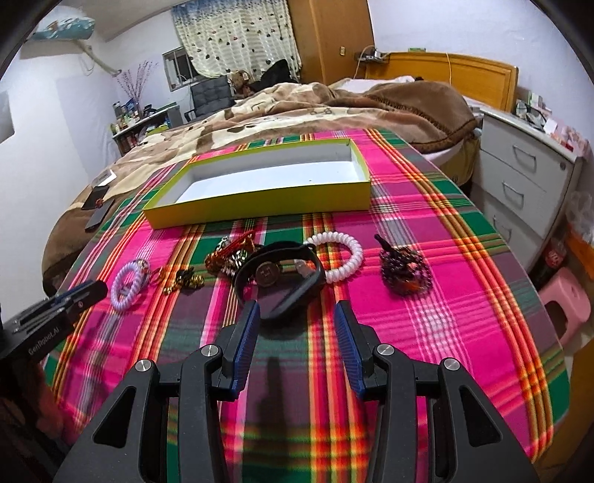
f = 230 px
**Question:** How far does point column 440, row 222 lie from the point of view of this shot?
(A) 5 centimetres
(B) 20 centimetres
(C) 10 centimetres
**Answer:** B

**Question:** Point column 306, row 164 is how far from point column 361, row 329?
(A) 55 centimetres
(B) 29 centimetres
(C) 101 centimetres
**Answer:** B

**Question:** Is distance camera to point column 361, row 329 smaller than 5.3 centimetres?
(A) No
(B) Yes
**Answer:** A

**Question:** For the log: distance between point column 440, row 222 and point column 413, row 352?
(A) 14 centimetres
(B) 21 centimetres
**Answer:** A

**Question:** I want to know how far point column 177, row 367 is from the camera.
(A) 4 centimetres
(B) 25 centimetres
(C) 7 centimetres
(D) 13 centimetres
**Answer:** C

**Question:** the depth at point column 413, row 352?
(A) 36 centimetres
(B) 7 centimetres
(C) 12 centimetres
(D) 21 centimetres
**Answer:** C

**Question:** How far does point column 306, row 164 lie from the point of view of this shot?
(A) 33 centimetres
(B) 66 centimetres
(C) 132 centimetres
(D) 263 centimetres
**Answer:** A

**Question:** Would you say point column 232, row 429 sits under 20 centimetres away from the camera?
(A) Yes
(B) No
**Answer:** A

